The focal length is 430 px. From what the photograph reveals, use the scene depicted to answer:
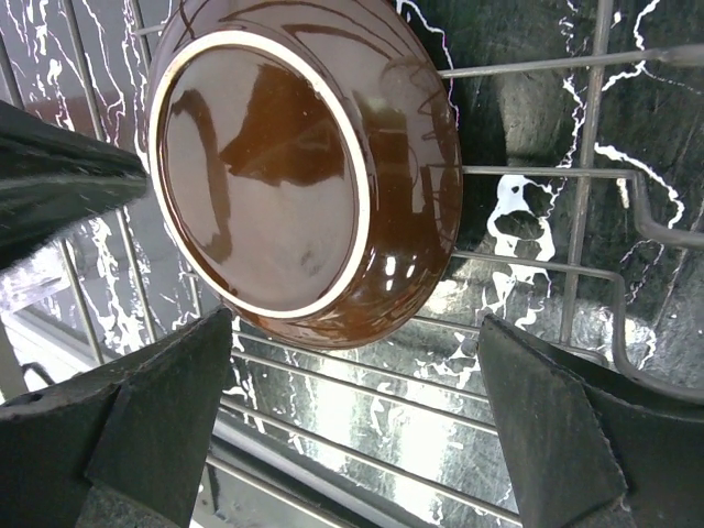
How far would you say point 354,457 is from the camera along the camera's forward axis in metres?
0.259

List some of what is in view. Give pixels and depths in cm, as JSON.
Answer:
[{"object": "dish rack", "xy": [529, 172], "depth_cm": 15.4}]

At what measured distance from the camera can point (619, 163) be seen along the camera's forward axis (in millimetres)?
139

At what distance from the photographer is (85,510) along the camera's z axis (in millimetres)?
72

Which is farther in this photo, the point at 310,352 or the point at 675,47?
the point at 310,352

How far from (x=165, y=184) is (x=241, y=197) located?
4.4 cm

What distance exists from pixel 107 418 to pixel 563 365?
0.093 meters

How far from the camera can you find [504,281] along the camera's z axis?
0.566 feet

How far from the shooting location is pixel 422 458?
0.753 ft

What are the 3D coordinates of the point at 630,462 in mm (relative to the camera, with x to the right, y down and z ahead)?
(43, 30, 67)

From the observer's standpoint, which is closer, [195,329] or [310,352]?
[195,329]

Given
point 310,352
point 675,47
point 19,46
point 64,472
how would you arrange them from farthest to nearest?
point 19,46
point 310,352
point 675,47
point 64,472

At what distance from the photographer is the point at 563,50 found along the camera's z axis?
13.6 cm

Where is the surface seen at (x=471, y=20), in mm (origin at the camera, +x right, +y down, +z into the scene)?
(40, -85, 147)

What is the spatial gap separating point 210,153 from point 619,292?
16.1 cm

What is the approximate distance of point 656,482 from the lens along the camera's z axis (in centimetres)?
6.1

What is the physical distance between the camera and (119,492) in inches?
3.16

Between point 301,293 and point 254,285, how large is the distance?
2.4 cm
